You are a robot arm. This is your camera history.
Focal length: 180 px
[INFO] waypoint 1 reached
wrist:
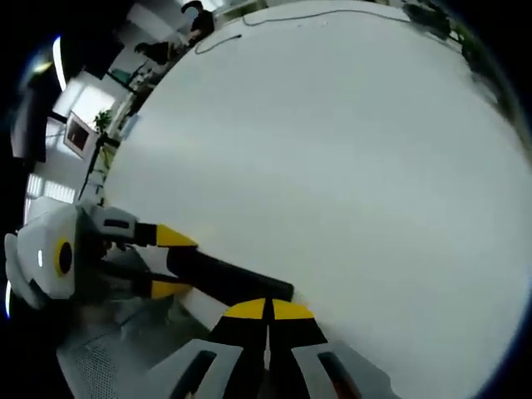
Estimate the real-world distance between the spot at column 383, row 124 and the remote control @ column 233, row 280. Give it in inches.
roughly 8.1 in

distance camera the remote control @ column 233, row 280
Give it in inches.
roughly 5.7 in

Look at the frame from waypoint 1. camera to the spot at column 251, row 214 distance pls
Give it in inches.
roughly 6.4 in

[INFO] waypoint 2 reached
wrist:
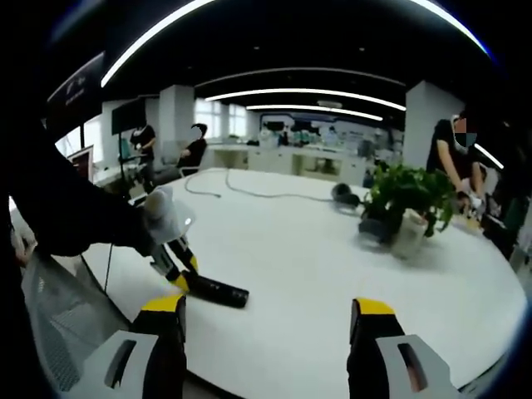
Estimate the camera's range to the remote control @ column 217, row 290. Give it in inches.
roughly 11.6 in

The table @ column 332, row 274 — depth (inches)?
roughly 14.5 in

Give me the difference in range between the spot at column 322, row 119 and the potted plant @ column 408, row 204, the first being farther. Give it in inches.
roughly 142.8 in

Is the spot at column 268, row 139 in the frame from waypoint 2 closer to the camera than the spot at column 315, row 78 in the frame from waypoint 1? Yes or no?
no

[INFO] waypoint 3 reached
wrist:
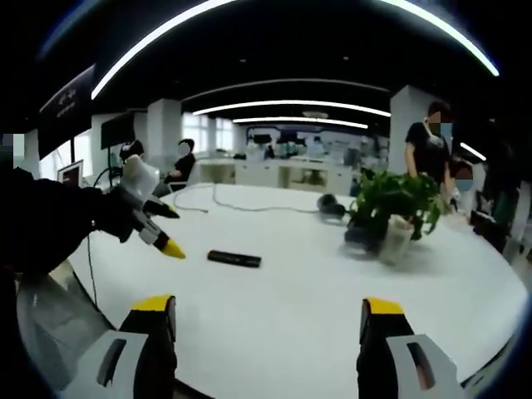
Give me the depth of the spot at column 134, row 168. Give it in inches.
roughly 8.4 in

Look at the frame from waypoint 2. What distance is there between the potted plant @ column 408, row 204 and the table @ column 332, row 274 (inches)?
roughly 12.5 in

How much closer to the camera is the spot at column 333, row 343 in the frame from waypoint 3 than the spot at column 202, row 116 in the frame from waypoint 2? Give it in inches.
144.4 in

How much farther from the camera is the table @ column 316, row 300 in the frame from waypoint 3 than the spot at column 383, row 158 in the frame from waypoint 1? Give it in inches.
8.3 in

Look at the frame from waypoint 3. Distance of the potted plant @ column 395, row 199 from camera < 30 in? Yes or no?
yes

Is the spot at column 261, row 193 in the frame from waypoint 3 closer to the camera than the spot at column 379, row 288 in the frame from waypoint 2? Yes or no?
no

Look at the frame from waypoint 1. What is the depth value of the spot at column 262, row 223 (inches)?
roughly 6.2 in

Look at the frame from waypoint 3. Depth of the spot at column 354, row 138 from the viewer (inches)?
roughly 146.7 in

